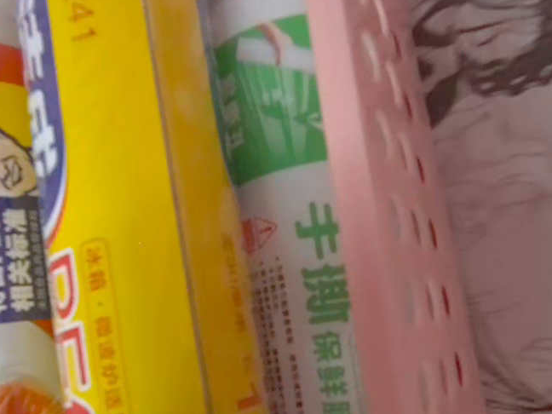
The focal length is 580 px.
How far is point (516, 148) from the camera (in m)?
0.145
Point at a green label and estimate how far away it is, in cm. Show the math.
Position in the image: (265, 60)
Edges: (256, 26), (278, 170)
Span in pixels = √((278 - 256)² + (170 - 26)²) = 146 px
True span ≈ 2.7 cm
Depth = focal length × true span / span in pixels = 580 × 2.7 / 146 = 10.7 cm
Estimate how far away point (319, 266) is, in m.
0.108
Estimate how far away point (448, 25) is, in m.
0.154
